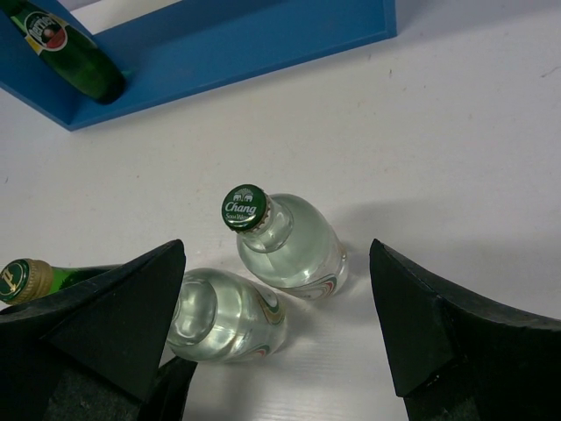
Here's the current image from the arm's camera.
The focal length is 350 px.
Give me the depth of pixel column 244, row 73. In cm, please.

45.2 cm

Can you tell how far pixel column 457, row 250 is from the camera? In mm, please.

298 mm

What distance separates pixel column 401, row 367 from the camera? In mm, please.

107 mm

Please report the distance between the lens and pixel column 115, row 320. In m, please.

0.092 m

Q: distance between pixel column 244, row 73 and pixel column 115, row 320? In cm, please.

41.5 cm

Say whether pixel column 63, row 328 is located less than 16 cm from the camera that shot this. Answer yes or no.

yes

